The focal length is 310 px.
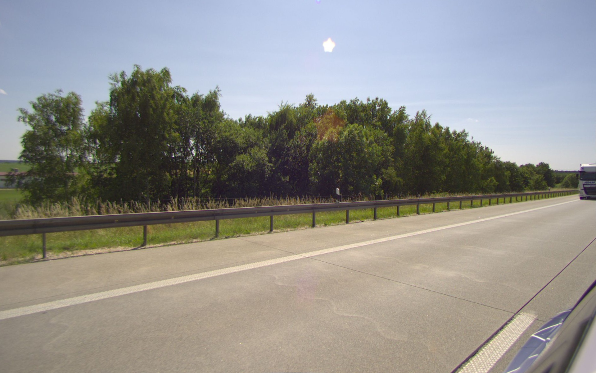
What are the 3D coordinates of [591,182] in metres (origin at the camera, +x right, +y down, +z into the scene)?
(32.63, -0.07, 33.85)

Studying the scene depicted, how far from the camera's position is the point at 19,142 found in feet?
78.5

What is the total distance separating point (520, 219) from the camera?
526 inches

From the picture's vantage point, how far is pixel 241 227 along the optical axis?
10.5 m

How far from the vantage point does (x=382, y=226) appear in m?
11.0

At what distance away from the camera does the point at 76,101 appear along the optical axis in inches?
985

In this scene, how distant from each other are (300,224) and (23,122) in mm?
21647

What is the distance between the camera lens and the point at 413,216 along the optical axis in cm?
1440

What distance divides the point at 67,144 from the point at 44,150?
252 centimetres

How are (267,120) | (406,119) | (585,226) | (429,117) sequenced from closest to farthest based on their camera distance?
(585,226) → (267,120) → (406,119) → (429,117)

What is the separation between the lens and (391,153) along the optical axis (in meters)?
36.3

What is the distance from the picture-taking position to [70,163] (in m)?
23.6

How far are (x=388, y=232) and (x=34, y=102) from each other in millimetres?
27090

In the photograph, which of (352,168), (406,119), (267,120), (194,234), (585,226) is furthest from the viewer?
(406,119)

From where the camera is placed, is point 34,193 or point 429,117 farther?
point 429,117

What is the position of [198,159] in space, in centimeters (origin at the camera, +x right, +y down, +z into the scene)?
(-1094, -255, 3527)

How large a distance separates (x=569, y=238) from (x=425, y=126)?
43461 millimetres

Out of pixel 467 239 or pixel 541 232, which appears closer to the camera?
pixel 467 239

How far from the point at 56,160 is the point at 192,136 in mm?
10082

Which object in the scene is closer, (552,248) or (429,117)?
(552,248)

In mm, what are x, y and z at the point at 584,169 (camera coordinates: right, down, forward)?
(32348, -1474, 34317)

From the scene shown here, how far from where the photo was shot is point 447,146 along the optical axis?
45697mm

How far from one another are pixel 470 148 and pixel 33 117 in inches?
2474
